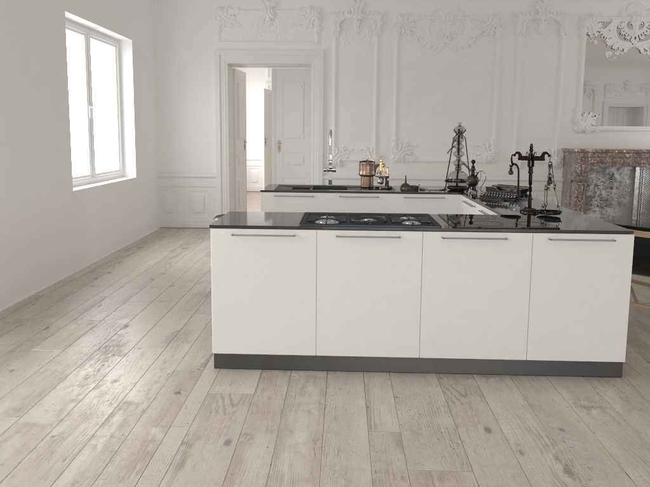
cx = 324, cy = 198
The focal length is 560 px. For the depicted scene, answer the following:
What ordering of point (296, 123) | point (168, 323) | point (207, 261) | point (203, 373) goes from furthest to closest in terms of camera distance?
point (296, 123), point (207, 261), point (168, 323), point (203, 373)

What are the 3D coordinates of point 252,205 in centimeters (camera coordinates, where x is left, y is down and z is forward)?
(142, 13, 1104)

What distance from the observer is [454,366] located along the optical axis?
11.0 ft

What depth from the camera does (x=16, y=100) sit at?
4.68 meters

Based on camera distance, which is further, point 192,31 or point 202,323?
point 192,31

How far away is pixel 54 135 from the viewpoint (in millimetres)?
5316

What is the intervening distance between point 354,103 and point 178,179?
9.23 ft

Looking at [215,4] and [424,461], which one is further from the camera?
[215,4]

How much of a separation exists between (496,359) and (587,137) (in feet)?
18.8

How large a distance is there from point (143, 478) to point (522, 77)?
7.27 metres

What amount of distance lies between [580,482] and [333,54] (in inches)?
260

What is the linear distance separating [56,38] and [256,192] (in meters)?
8.21

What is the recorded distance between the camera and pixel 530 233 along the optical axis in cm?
324

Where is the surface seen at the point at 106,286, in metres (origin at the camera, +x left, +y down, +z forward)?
(2.02, 0.82, 5.18)

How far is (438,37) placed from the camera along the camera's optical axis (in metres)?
7.92

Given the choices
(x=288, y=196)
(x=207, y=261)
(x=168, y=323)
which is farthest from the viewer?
(x=207, y=261)

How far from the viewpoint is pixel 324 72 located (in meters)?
8.05

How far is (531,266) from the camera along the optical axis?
10.7 ft

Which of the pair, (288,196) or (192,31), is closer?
(288,196)

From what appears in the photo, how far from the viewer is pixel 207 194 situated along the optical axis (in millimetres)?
8311

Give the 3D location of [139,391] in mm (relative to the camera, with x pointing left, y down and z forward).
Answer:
(1027, 1068, 3103)

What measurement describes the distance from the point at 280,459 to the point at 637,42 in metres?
7.82

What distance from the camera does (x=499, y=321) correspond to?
10.8 ft
